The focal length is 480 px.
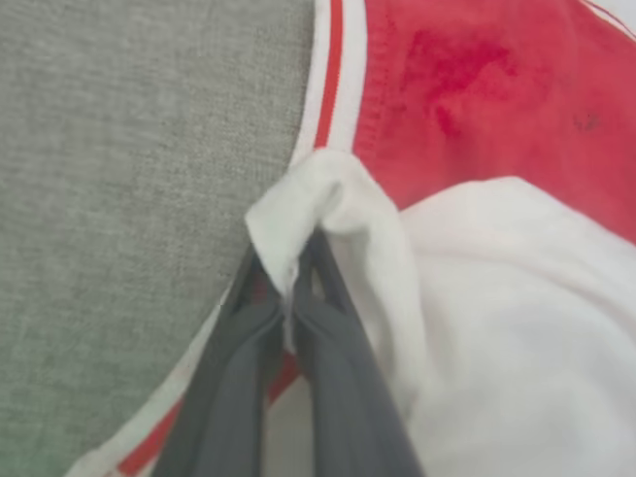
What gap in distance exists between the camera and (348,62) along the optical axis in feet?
0.425

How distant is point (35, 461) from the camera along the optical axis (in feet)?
0.272

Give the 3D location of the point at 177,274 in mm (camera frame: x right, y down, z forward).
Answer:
(-30, 8, 103)

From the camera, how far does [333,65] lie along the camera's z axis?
129mm

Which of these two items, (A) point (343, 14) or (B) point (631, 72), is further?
(B) point (631, 72)

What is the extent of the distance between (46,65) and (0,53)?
0.011 metres

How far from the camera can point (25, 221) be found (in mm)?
96

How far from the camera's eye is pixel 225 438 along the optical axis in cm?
6.2

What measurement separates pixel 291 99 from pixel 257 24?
0.028m

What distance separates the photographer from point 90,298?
0.095 metres

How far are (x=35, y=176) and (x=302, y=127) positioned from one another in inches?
2.51

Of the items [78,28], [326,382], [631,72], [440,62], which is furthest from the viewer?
[631,72]

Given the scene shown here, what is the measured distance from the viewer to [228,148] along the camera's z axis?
4.66 inches

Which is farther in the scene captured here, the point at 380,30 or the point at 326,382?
the point at 380,30

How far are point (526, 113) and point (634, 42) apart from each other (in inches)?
3.60

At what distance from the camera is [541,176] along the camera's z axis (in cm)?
13.9

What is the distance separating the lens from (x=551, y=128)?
0.481 feet

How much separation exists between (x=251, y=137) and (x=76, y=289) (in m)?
0.055

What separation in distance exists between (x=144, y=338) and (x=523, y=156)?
112mm

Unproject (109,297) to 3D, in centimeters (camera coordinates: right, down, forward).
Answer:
(-4.2, 1.2, 9.6)

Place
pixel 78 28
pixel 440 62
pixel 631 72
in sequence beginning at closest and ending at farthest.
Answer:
pixel 78 28, pixel 440 62, pixel 631 72

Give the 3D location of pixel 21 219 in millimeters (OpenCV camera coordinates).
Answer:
(-61, -4, 97)

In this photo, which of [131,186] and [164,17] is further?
[164,17]
